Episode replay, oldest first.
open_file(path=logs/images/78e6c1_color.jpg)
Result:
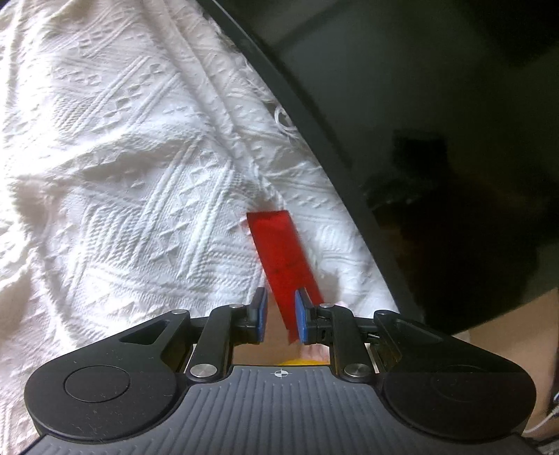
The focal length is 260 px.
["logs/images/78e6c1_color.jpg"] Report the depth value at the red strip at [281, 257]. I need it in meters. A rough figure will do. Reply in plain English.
Seen from the camera, the red strip at [281, 257] lies at a depth of 0.20 meters.
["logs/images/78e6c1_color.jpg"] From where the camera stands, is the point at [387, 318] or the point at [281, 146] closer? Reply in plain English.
Comparing how far the point at [387, 318] and the point at [281, 146] are from the camera, the nearer is the point at [387, 318].
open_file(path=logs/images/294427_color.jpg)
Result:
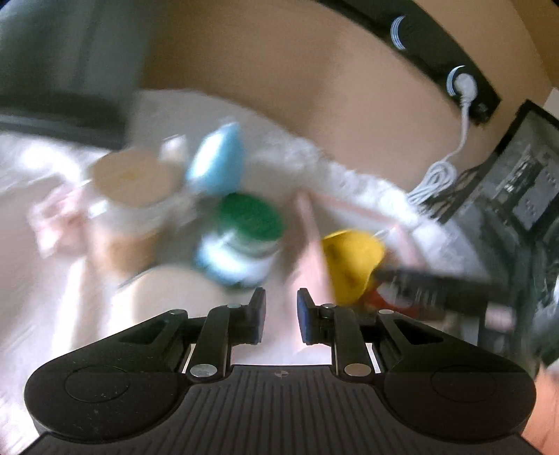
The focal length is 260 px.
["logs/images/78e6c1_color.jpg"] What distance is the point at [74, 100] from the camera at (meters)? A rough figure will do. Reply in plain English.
The camera is separated from the point at [74, 100] by 0.12 meters.
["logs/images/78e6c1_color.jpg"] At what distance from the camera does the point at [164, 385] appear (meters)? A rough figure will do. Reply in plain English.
Measured from the camera, the point at [164, 385] is 0.05 meters away.
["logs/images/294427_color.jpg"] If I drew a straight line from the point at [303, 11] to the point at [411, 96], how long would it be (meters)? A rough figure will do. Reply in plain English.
Between the point at [303, 11] and the point at [411, 96], the distance is 0.21 meters.
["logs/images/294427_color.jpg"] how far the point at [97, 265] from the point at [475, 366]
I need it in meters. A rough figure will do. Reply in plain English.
The estimated distance from the point at [475, 366] to the point at [97, 265] is 0.27 meters.
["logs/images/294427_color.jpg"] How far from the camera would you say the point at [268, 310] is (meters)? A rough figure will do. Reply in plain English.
Measured from the camera, the point at [268, 310] is 0.27 meters away.
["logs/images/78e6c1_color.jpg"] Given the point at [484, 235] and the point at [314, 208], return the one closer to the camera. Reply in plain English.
Comparing how far the point at [484, 235] and the point at [314, 208] are from the camera, the nearer is the point at [484, 235].
